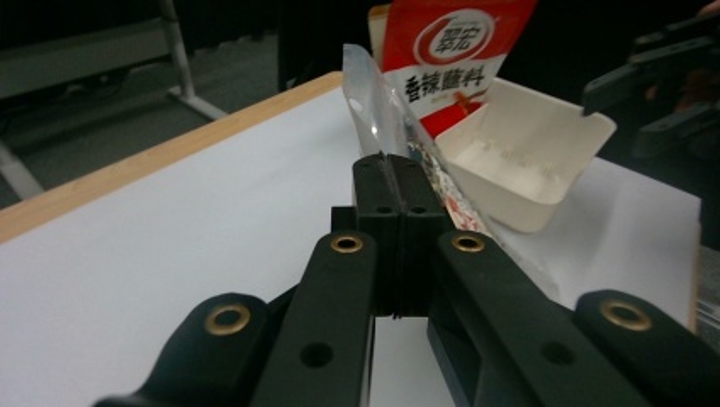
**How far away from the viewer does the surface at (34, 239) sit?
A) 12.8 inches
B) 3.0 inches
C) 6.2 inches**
A

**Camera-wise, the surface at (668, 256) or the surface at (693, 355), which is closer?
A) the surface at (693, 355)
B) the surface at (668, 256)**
A

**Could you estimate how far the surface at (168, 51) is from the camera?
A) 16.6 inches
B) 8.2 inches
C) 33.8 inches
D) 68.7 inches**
D

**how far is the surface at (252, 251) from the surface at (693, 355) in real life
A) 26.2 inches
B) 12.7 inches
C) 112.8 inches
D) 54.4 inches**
B

